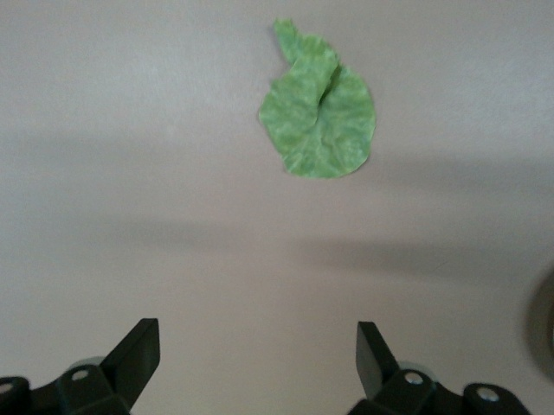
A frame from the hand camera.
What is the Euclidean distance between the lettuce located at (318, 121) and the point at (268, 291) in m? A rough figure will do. 0.19
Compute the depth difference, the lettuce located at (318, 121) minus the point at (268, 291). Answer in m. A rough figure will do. -0.06
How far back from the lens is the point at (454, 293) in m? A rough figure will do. 0.36
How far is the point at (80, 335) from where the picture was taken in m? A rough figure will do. 0.43
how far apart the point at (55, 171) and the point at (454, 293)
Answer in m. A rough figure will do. 0.46
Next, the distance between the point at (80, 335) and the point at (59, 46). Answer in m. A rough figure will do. 0.34
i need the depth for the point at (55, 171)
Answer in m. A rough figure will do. 0.38
